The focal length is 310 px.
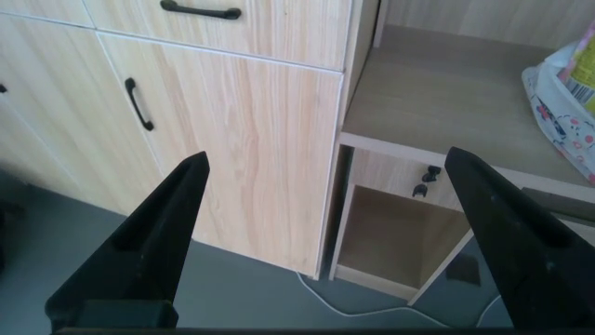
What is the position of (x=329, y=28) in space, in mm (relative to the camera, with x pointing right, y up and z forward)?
(46, 207, 421)

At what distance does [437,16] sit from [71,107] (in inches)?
35.90

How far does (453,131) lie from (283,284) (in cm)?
71.3

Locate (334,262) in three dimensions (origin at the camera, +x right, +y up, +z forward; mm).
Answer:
(114, -253, 930)

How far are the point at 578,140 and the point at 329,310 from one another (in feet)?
2.514

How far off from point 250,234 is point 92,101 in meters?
0.536

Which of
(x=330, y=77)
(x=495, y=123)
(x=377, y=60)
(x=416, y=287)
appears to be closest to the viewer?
(x=330, y=77)

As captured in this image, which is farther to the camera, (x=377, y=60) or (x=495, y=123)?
(x=377, y=60)

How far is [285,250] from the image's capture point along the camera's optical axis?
0.934m

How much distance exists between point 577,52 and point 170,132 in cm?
81.2

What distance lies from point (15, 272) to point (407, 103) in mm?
1407

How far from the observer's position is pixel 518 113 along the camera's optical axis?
22.73 inches

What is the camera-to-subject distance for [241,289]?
100.6 cm

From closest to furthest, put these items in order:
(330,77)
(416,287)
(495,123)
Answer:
(330,77) < (495,123) < (416,287)

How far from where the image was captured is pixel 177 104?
0.617m

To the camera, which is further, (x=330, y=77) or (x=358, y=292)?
(x=358, y=292)

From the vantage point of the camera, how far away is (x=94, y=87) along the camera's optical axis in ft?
2.171

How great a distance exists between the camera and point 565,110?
1.608 feet

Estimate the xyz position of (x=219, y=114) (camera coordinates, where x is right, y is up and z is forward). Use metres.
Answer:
(-0.148, 0.124, 0.597)

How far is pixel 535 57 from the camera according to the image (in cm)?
70.6

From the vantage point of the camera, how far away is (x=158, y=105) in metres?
0.644

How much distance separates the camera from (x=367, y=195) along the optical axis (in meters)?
1.079

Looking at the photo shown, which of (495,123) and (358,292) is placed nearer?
(495,123)
